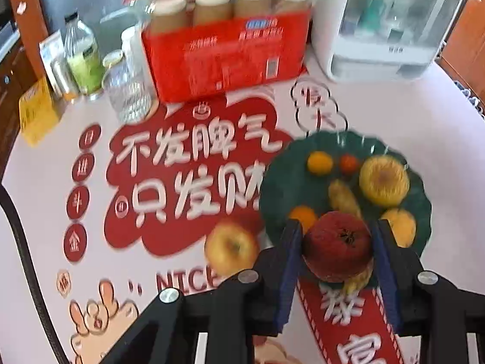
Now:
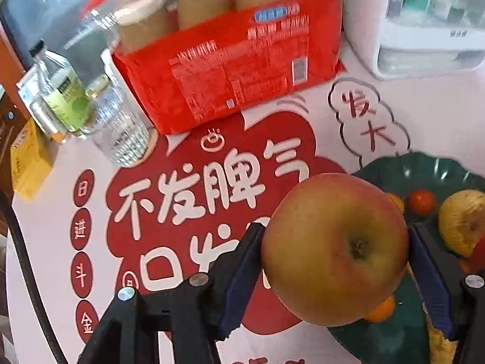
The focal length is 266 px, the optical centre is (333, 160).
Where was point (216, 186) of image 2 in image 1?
[201, 141]
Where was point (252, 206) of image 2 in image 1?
[225, 157]
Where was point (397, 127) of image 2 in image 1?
[339, 115]
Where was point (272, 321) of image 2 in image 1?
hidden
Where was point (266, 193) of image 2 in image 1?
[236, 149]
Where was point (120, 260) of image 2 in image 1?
[116, 190]
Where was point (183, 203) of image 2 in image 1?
[174, 151]
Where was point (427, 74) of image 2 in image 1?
[372, 81]
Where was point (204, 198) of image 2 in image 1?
[190, 149]
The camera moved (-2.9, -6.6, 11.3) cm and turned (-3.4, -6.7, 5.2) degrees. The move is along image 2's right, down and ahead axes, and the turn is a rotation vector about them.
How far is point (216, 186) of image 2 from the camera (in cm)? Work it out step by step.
Match in image 1: (201, 141)
Lens distortion: too large to triangulate
Estimated depth: about 29.1 cm
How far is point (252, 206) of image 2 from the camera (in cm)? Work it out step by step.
Match in image 1: (225, 157)
Lens distortion: too large to triangulate
Estimated depth: about 28.2 cm
